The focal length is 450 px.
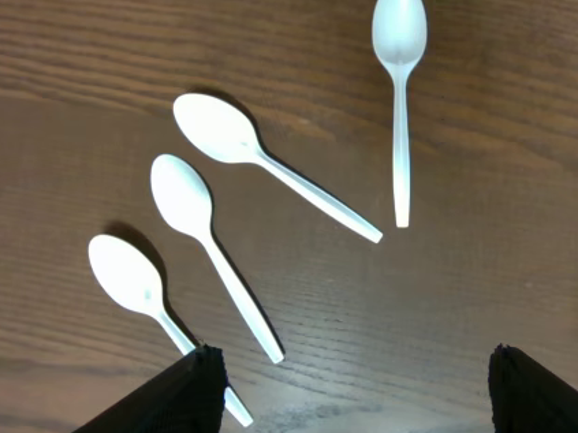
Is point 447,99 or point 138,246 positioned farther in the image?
point 138,246

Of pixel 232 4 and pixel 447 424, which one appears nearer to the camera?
pixel 447 424

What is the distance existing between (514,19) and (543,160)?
101 millimetres

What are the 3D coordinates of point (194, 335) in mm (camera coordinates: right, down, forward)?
(-66, 85, 330)

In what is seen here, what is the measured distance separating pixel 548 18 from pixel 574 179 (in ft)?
0.377

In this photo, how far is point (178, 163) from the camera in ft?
1.082

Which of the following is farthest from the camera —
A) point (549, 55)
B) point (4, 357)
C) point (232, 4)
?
point (4, 357)

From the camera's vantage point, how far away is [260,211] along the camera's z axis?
1.055 feet

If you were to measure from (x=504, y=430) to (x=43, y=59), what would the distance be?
0.382 meters

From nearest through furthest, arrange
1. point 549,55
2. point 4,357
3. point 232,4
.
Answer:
point 549,55 → point 232,4 → point 4,357

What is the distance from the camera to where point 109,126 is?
341 millimetres

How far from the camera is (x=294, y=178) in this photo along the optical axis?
315 mm

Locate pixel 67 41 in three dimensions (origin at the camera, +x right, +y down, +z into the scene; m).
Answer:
(-0.160, -0.128, 0.348)

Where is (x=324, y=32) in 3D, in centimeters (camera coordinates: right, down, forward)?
(2.6, -13.1, 31.4)

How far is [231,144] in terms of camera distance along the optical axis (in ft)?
1.039

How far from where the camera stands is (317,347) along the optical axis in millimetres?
315

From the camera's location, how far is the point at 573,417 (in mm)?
58

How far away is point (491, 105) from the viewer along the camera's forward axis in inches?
11.54

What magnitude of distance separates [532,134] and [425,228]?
9.9 centimetres

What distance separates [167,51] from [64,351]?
0.231 m

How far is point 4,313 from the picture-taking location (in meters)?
0.355

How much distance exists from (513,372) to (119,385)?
1.058 feet

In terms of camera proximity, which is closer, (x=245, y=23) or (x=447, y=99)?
(x=447, y=99)
